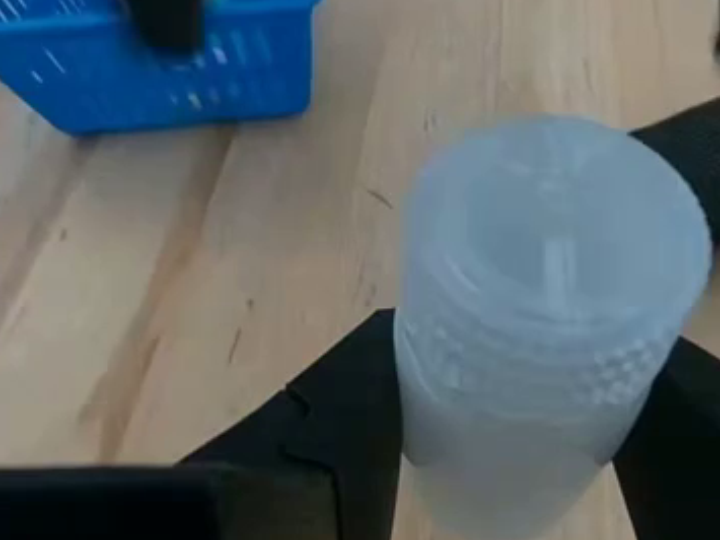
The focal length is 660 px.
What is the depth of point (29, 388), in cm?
18.1
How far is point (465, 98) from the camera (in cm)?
25.0
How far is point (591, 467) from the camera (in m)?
0.088
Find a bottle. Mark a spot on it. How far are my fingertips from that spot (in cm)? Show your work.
Where the fingertips would meet: at (499, 330), depth ≈ 10.9 cm
Bottle: at (556, 248), depth ≈ 6.6 cm
Ahead = object depth - fingertip depth = 6.6 - 10.9 = -4.3 cm
Right of the fingertips ≈ 0.2 cm
Down from the fingertips ≈ -1.6 cm
Distance = √(ahead² + right² + down²) = √((-4.3)² + 0.2² + (-1.6)²) = 4.6 cm
